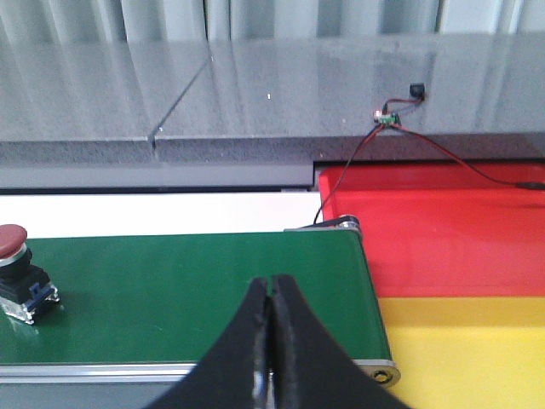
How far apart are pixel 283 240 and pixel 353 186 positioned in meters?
0.23

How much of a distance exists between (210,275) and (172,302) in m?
0.04

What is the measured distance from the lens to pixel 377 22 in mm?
1038

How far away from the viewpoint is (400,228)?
1.731ft

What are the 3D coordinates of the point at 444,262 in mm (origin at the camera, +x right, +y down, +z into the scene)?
(196, 76, 473)

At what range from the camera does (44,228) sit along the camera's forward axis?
0.57m

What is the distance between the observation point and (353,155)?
56.9cm

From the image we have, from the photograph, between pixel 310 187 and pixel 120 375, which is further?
pixel 310 187

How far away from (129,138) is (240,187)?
0.17 metres

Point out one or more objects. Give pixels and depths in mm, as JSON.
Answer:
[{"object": "red tray", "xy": [443, 231], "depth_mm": 520}, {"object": "small circuit board", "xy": [387, 118], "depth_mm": 567}, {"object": "yellow tray", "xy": [477, 349], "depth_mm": 377}]

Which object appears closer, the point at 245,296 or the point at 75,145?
the point at 245,296

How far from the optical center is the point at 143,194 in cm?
62.9

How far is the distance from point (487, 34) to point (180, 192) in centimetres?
83.1

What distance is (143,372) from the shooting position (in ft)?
1.00

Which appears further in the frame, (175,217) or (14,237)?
(175,217)

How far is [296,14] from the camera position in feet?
3.35

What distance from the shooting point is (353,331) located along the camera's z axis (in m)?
0.32

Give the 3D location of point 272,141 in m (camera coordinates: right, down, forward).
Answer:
(0.003, -0.072, 0.564)
